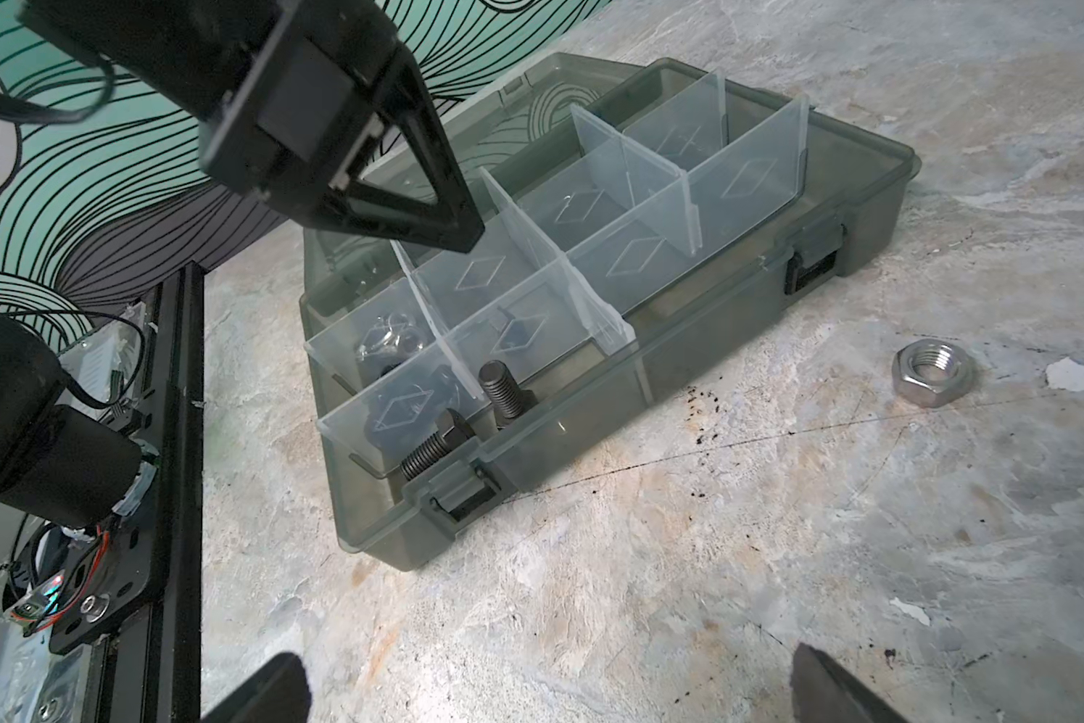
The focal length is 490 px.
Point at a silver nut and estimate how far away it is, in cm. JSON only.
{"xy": [932, 368], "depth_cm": 20.3}
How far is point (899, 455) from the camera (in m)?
0.196
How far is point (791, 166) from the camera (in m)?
0.267
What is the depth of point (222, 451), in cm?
35.0
